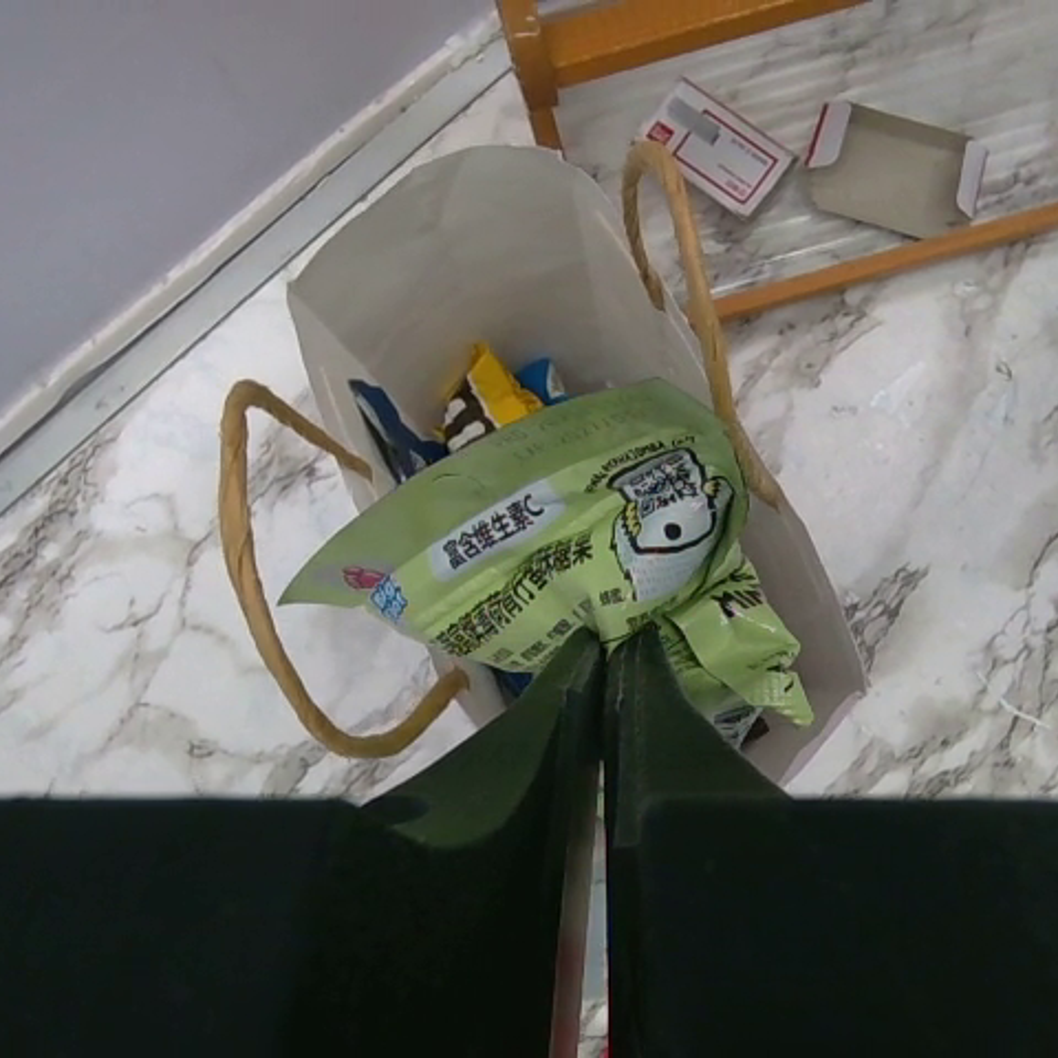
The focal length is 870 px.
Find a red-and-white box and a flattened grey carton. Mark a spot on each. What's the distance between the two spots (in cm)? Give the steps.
Red-and-white box: pixel (710, 144), depth ≈ 40.3 cm
Flattened grey carton: pixel (898, 175), depth ≈ 41.6 cm
Gap across the image ≈ 9.2 cm
Depth gap = 41.6 - 40.3 = 1.3 cm
Total distance = sqrt(gap across the image^2 + depth gap^2) = sqrt(9.2^2 + 1.3^2) = 9.3 cm
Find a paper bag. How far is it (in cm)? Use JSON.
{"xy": [435, 245], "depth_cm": 24.0}
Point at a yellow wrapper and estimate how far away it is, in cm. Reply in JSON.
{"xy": [494, 386], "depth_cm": 30.4}
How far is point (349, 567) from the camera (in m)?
0.14
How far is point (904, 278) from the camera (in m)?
0.42
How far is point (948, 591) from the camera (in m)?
0.39
